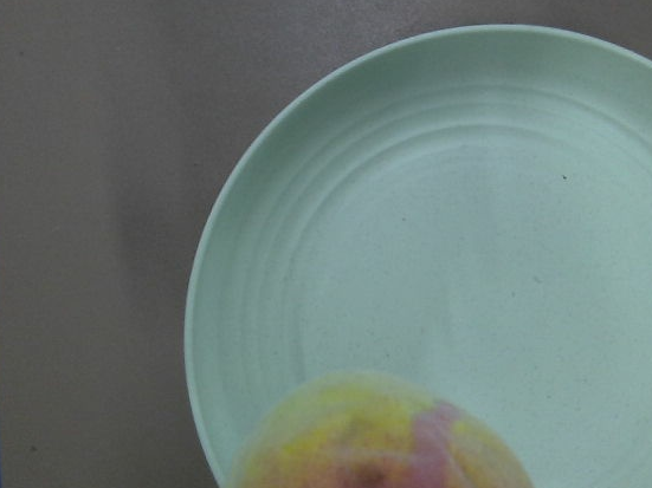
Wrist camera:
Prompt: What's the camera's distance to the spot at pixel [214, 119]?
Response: Approximately 9.3 inches.

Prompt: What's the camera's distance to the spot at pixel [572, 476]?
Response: Approximately 8.5 inches.

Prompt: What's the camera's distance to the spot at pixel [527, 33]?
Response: Approximately 7.9 inches.

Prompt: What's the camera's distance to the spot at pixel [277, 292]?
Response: Approximately 8.5 inches.

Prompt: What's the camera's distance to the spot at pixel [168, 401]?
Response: Approximately 9.2 inches.

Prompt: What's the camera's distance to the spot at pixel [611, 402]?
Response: Approximately 8.5 inches.

